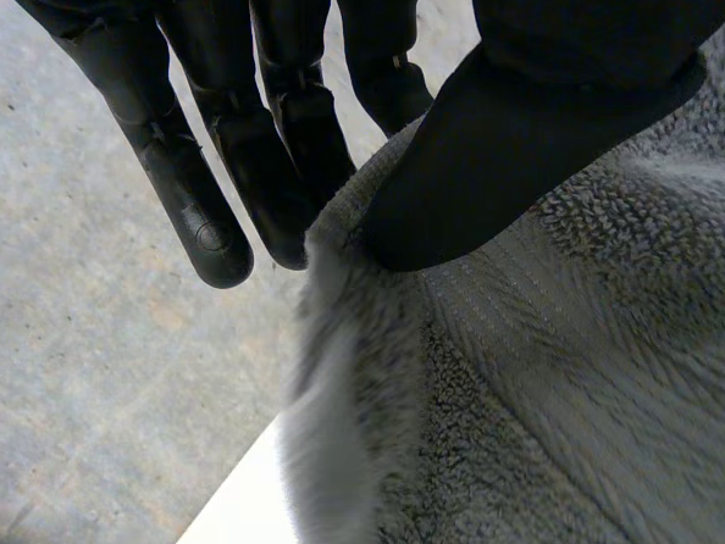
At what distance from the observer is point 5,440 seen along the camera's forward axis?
1.452 feet

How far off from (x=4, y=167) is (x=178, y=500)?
361mm

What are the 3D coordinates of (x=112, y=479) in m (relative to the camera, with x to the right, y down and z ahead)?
(-0.248, 0.207, 0.469)

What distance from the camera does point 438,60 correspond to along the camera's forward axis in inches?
20.80

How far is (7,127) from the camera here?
0.43 metres

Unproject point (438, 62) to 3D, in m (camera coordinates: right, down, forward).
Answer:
(0.084, -0.232, 0.528)

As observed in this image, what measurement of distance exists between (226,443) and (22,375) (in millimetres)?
202

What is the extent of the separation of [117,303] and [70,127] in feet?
0.56

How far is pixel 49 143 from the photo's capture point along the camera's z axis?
0.44 meters

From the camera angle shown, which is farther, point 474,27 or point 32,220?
point 474,27

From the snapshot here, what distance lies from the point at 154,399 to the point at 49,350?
107mm

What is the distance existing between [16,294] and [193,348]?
16.6 cm

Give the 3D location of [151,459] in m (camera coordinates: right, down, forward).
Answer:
(-0.212, 0.189, 0.477)

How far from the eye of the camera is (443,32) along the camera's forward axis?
0.53 m

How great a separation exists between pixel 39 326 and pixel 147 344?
0.10 meters

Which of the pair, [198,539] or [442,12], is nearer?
[198,539]

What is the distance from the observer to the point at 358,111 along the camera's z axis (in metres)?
0.51

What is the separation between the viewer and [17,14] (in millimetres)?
424

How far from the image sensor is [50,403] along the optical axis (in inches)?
17.72

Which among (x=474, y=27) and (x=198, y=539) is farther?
(x=474, y=27)

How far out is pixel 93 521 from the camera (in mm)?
466
